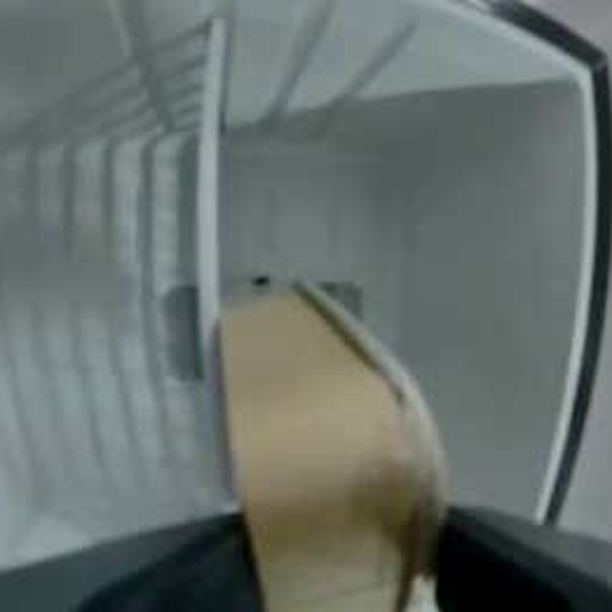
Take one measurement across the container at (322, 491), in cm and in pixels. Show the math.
True size ≈ 4.9 cm
Edge pixels: (233, 479), (438, 439)
Size in the image = √((438 − 233)² + (479 − 439)²) = 209 px
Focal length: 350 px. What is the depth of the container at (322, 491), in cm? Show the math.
Depth = focal length × true size / size in the image = 350 × 4.9 / 209 = 8.2 cm
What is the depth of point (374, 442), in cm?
8.0
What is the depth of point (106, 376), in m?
0.282
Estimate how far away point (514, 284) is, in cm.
21.5
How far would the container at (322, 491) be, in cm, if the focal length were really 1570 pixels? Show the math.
Depth = focal length × true size / size in the image = 1570 × 4.9 / 209 = 36.8 cm
